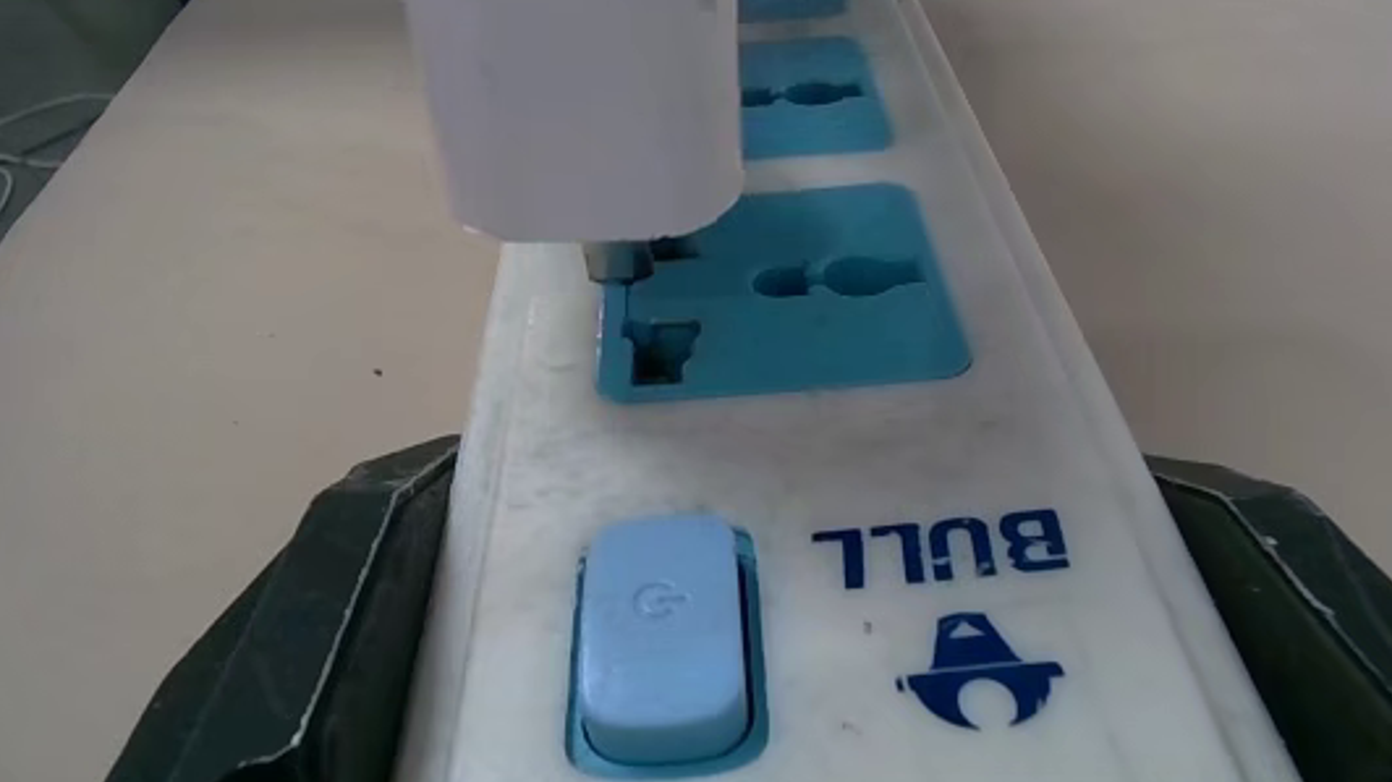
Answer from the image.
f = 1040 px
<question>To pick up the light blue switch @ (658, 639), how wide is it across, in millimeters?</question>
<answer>11</answer>
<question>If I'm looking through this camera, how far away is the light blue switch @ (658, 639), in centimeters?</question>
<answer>6.6</answer>
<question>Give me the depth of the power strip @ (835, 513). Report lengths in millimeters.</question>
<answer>75</answer>
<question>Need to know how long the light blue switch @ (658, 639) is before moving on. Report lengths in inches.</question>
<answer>0.7</answer>
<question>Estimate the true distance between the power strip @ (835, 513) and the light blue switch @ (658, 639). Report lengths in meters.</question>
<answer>0.017</answer>
